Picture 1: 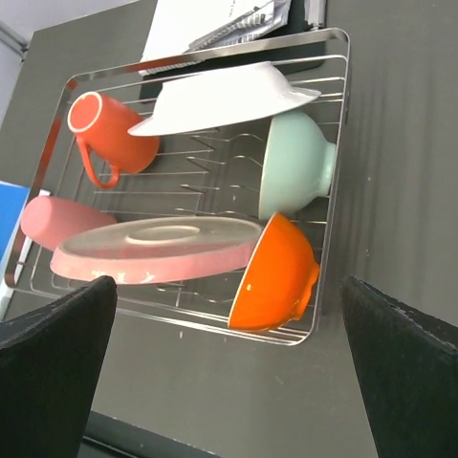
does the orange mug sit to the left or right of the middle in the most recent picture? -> Left.
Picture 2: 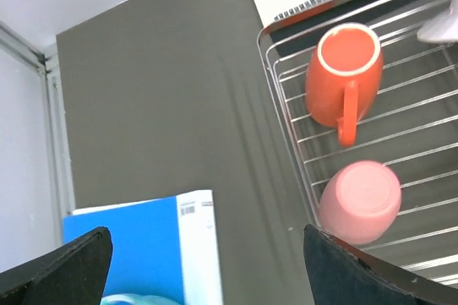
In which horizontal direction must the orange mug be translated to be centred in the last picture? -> Left.
